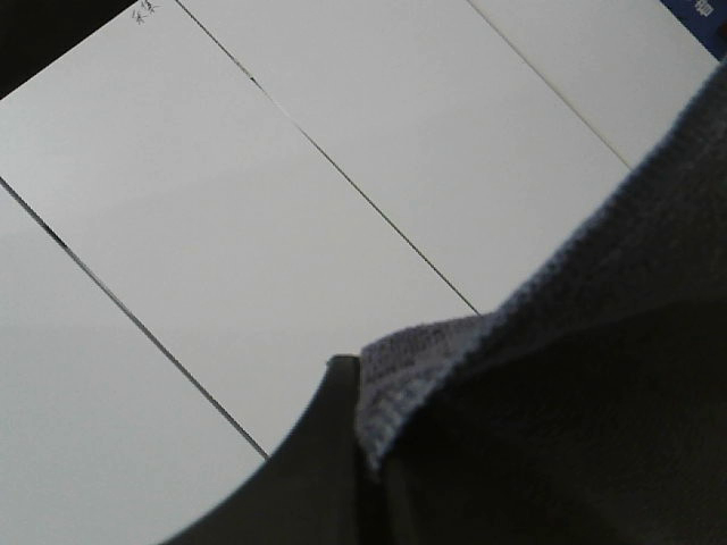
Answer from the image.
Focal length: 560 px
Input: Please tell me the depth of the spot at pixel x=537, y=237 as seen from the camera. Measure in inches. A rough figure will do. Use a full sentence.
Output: Along the camera's viewing axis, the spot at pixel x=537, y=237 is 37 inches out.
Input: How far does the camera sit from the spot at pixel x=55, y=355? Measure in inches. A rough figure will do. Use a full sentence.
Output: The estimated depth of the spot at pixel x=55, y=355 from the camera is 28 inches.
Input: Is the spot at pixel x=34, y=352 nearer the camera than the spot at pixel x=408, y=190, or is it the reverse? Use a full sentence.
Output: Of the spot at pixel x=34, y=352 and the spot at pixel x=408, y=190, the one in front from the camera's view is the spot at pixel x=34, y=352.
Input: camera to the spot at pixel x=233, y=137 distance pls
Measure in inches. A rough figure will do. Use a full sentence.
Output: The spot at pixel x=233, y=137 appears at a camera distance of 32 inches.
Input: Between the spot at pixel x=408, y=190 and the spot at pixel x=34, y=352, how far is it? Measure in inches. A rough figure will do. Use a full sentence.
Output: The Euclidean distance from the spot at pixel x=34, y=352 to the spot at pixel x=408, y=190 measures 22 inches.
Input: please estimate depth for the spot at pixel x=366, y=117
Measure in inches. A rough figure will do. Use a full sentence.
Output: The camera depth at the spot at pixel x=366, y=117 is 34 inches.
